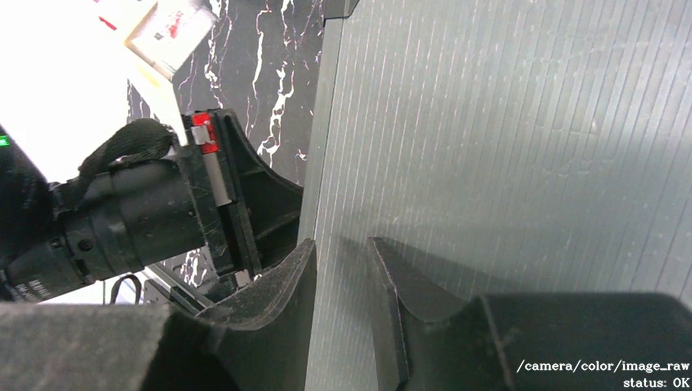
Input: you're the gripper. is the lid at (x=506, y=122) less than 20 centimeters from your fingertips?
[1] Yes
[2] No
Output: 1
